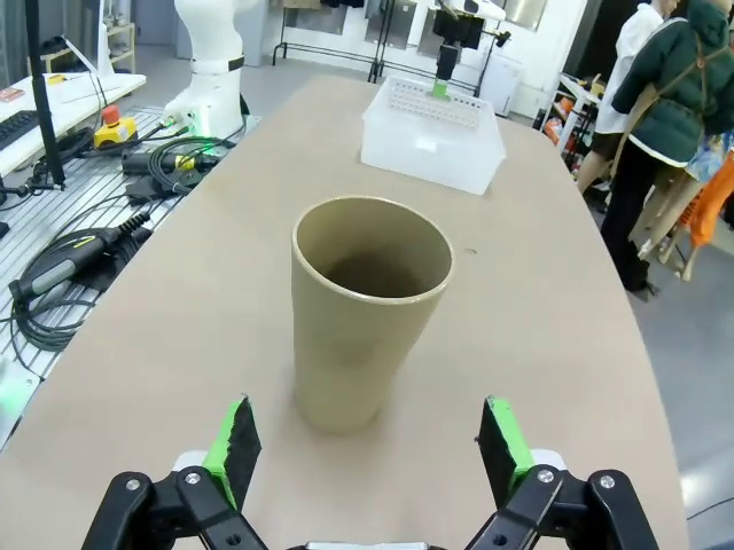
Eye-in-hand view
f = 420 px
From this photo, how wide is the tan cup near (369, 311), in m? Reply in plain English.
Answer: In reality, the tan cup near (369, 311) is 0.072 meters wide.
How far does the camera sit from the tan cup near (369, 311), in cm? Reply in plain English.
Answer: Along the camera's viewing axis, the tan cup near (369, 311) is 18.8 centimeters out.
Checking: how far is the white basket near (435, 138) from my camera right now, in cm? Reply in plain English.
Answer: Seen from the camera, the white basket near (435, 138) lies at a depth of 55.0 centimeters.
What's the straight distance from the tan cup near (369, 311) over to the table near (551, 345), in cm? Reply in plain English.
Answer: The tan cup near (369, 311) and the table near (551, 345) are 29.2 centimeters apart.
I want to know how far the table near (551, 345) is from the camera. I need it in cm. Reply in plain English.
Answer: From where the picture was taken, the table near (551, 345) is about 40.4 centimeters away.
